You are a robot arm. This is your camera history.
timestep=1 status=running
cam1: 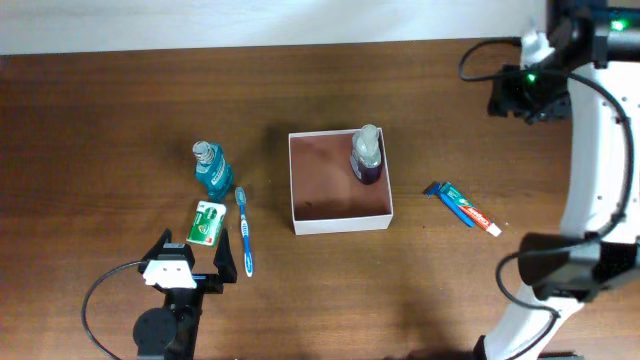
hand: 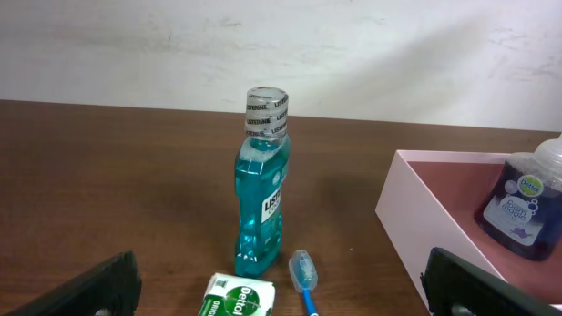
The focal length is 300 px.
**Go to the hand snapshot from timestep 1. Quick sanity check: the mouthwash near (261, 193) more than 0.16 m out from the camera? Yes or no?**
yes

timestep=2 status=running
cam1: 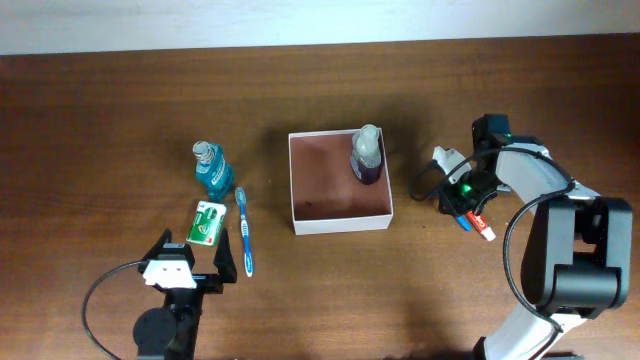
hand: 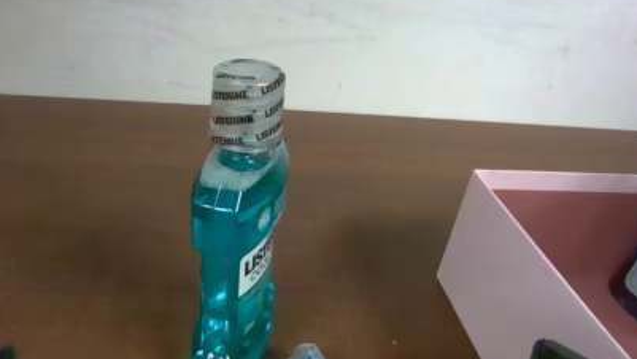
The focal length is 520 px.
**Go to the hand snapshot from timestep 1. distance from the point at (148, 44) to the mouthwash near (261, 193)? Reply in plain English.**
Roughly 0.456 m.

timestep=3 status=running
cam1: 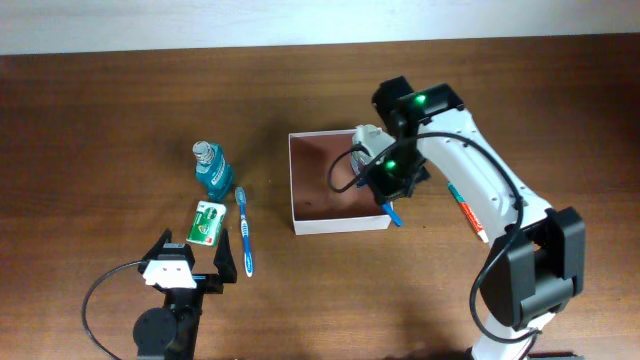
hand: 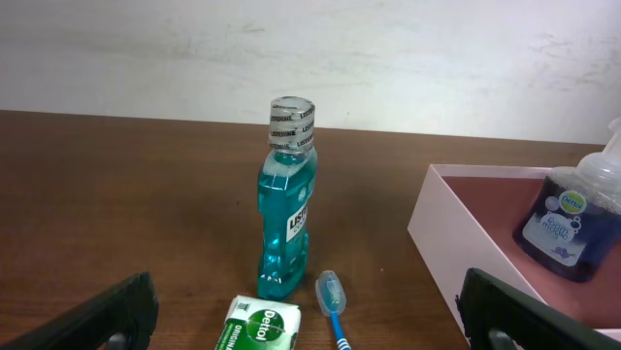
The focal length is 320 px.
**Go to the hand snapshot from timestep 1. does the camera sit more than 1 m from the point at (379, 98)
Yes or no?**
no

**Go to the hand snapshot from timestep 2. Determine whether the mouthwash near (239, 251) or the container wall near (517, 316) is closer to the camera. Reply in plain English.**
Should be the mouthwash.

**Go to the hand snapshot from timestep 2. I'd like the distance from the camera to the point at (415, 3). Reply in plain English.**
About 0.591 m from the camera.

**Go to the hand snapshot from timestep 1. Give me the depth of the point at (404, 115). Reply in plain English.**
0.648 m or so.

